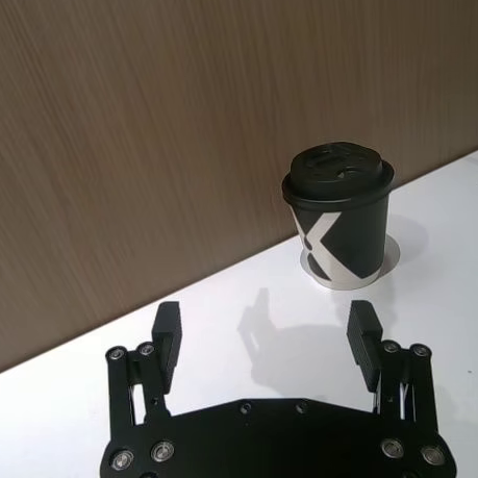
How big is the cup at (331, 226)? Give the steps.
Physical size: about 12.2 cm
Edges: (324, 284), (342, 142)
Size in the image = sqrt((342 - 324)^2 + (284 - 142)^2) = 143 px
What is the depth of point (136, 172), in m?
0.346
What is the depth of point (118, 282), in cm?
37.6
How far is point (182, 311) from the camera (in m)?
0.376
